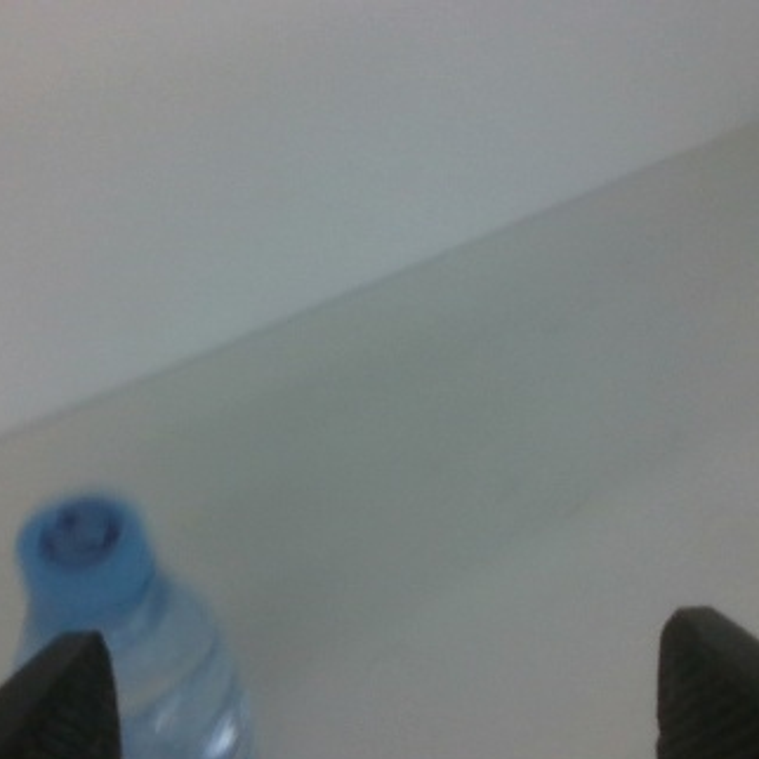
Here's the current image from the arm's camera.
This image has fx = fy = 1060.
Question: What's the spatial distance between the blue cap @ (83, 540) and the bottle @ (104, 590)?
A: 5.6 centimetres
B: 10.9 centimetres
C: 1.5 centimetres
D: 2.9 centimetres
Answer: C: 1.5 centimetres

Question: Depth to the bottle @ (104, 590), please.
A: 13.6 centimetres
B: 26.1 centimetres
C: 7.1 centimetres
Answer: B: 26.1 centimetres

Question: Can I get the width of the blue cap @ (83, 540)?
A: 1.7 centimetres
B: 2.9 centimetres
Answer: B: 2.9 centimetres

